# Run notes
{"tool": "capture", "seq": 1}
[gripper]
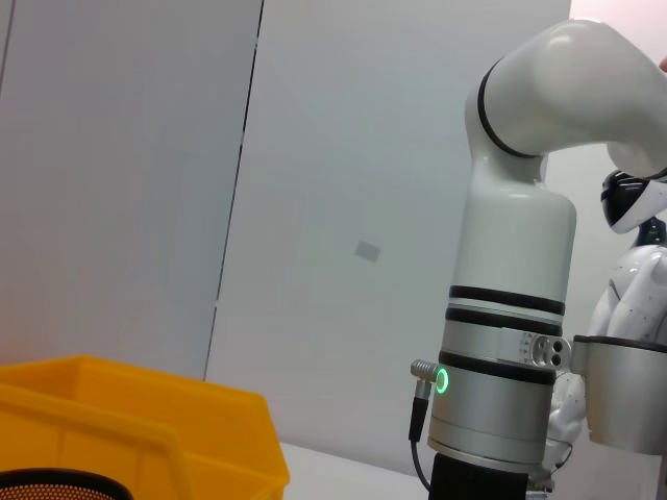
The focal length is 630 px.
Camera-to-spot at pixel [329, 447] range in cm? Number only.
82.7
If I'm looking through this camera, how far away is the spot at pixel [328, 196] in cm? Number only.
84.6
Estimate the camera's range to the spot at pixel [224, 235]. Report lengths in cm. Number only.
87.3
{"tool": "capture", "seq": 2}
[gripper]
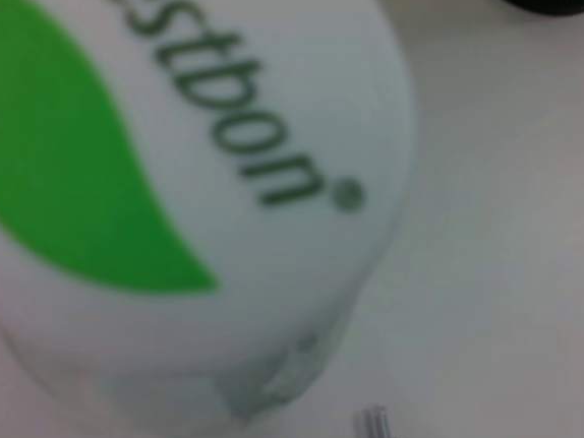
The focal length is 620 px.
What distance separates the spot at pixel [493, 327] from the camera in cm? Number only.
22.4
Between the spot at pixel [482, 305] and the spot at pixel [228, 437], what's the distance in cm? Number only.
10.1
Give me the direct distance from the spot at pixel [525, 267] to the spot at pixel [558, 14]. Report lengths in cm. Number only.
10.2
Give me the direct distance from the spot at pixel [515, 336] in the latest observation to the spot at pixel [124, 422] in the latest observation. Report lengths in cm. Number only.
13.8
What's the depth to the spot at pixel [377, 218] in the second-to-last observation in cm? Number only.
82.8
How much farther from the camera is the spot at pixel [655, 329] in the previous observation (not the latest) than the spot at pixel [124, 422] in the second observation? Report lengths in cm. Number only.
161.1
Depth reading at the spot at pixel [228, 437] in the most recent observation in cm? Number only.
20.3
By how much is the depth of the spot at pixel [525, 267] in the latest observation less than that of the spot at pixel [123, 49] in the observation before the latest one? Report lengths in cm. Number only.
39.1
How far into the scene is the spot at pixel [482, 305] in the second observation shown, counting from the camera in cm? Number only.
22.5
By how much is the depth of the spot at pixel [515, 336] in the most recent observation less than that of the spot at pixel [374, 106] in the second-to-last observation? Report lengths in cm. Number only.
61.2
